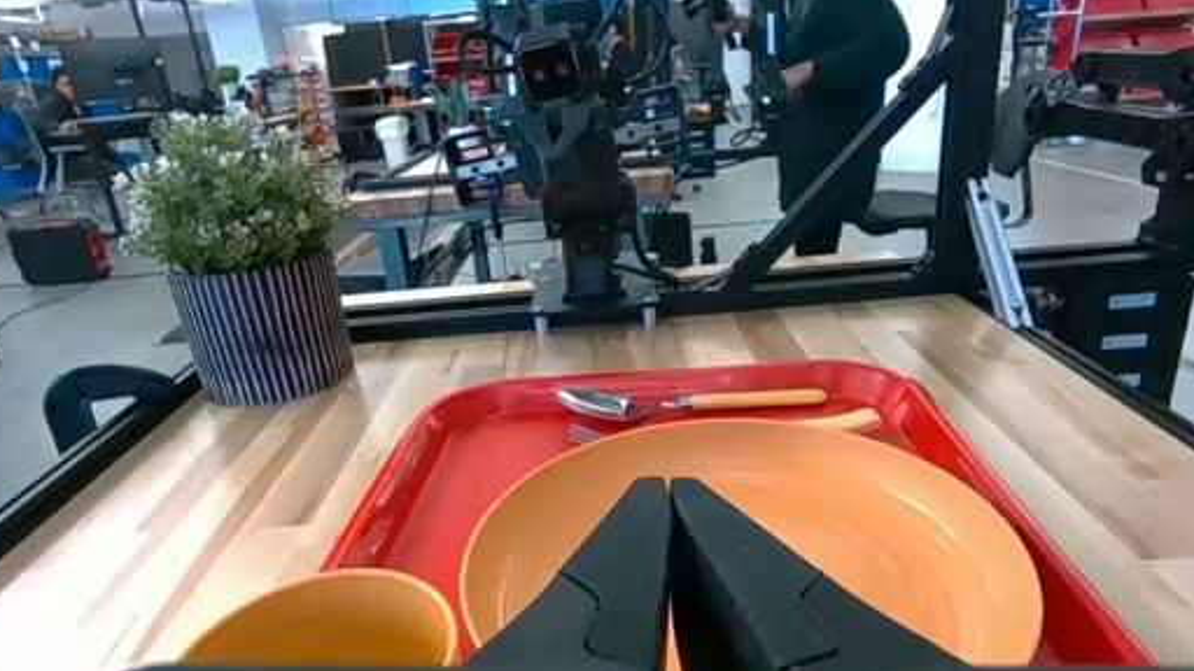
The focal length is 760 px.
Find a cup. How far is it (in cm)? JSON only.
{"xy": [353, 618], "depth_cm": 22.1}
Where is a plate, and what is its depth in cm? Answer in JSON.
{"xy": [892, 527], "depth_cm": 38.9}
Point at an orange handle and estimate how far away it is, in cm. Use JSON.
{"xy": [782, 397], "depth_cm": 54.6}
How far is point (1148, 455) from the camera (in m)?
0.457
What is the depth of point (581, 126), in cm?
61.3
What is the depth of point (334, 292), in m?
0.677
